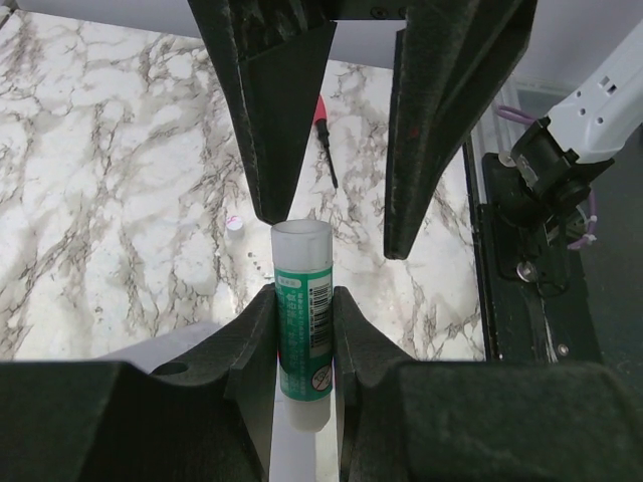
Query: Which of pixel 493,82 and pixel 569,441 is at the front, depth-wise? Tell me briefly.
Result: That's pixel 569,441.
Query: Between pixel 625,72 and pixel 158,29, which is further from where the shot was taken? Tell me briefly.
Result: Pixel 158,29 is further.
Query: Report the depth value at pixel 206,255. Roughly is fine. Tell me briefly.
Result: 451 mm, roughly.
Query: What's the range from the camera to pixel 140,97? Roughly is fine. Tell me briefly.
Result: Its depth is about 555 mm.
